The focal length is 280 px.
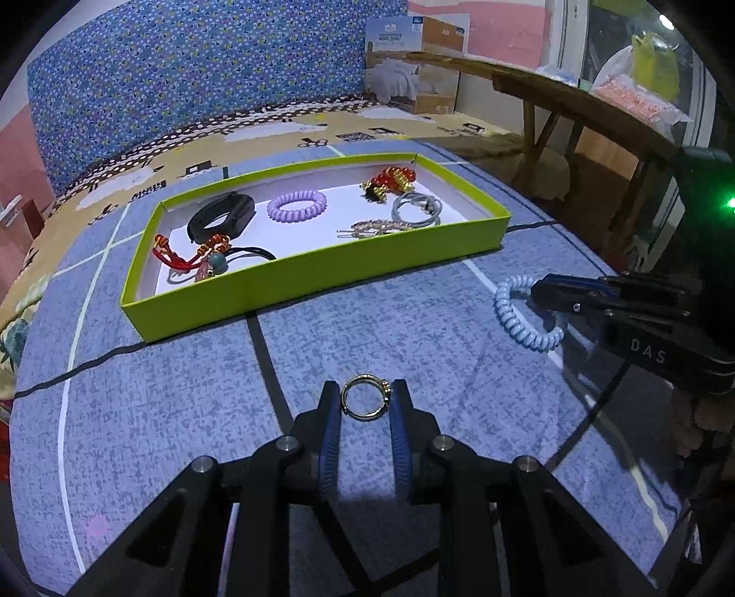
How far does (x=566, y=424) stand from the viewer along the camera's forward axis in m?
0.12

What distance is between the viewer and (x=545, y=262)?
21.0cm

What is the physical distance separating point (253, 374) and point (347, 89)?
1592 mm

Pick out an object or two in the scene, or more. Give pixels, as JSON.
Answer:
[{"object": "wooden bench", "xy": [574, 110]}, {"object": "purple spiral tie", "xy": [296, 205]}, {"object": "black band", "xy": [221, 218]}, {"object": "gold ring", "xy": [366, 403]}, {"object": "cardboard box", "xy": [414, 69]}, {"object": "grey hair tie", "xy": [416, 209]}]

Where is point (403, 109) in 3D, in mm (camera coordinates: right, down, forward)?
(186, -954, 1048)

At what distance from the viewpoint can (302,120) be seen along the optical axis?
0.86 m

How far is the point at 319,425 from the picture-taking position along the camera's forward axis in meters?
0.09

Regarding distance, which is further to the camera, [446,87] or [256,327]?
[446,87]

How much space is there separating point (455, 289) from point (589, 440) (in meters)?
0.13

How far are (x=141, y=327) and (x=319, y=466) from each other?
0.13 metres

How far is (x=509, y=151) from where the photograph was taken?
677 millimetres

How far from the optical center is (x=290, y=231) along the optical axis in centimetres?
21.6

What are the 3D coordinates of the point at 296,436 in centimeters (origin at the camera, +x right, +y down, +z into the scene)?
(-2.1, 3.8, 8.3)

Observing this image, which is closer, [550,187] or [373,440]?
[373,440]

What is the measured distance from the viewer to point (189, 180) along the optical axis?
1.004 feet

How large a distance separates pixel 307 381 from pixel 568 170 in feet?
4.15

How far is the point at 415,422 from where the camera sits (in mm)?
90
